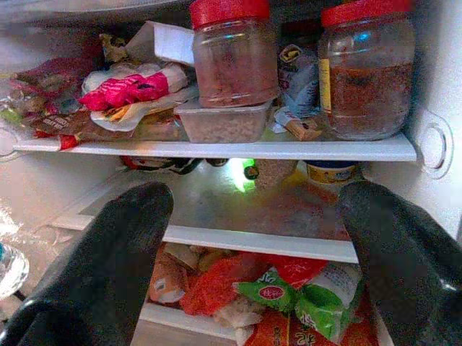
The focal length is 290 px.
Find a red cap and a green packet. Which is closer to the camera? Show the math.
Red cap: pixel (206, 11), depth ≈ 30.0 cm
Green packet: pixel (270, 291), depth ≈ 47.3 cm
Compare the depths: 30.0 < 47.3
Closer: red cap
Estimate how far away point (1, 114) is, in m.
0.431
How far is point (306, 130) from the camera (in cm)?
34.2
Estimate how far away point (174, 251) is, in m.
0.582
